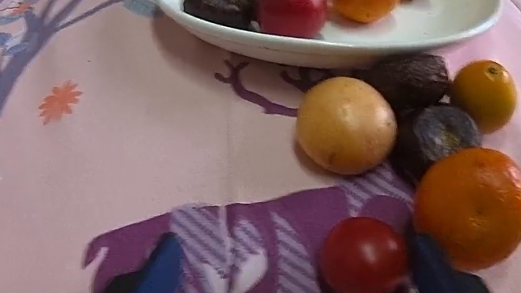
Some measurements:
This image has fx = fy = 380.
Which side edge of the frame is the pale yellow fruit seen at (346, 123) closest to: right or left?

Right

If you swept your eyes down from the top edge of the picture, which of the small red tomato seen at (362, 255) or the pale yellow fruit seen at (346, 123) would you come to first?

The pale yellow fruit

